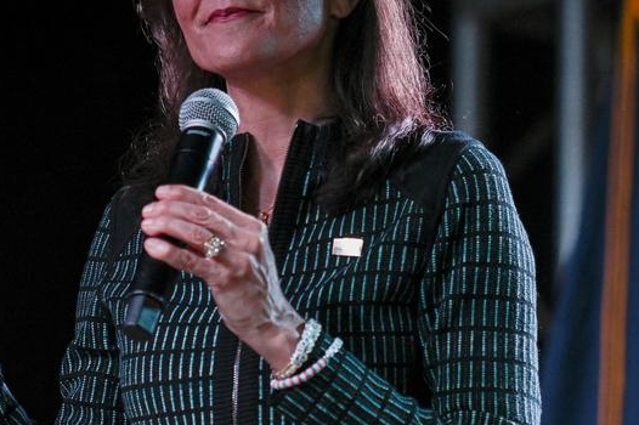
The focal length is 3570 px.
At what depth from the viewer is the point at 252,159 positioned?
10.8ft

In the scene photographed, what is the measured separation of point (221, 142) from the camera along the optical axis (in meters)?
2.92

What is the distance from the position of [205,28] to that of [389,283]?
0.36 meters

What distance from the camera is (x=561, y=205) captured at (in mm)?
8122

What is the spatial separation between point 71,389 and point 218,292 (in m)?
0.80

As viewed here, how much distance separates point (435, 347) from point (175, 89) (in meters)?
0.69

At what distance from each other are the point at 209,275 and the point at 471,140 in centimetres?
70

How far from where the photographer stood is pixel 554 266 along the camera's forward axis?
884 centimetres

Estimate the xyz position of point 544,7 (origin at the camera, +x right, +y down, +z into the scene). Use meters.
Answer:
(0.56, -0.51, 8.82)

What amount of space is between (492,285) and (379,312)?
102 mm

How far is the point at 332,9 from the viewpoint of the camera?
3.43 meters

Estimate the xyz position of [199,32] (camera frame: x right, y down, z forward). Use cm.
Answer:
(-11, -17, 327)

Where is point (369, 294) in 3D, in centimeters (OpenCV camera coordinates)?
(4, 7, 303)

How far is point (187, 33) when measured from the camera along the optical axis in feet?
10.9

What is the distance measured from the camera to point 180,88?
3.57m

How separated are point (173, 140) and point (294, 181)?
389 mm

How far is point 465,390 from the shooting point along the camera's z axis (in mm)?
2935

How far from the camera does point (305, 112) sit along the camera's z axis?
334 cm
